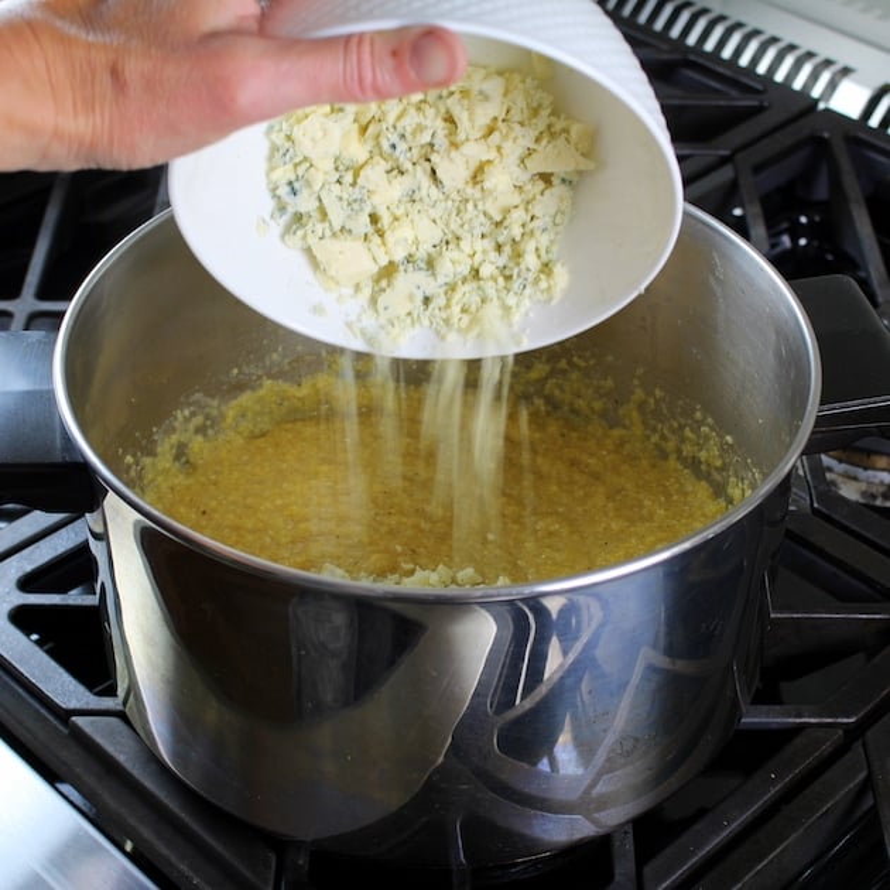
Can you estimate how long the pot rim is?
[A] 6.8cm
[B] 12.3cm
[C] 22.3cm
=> [C] 22.3cm
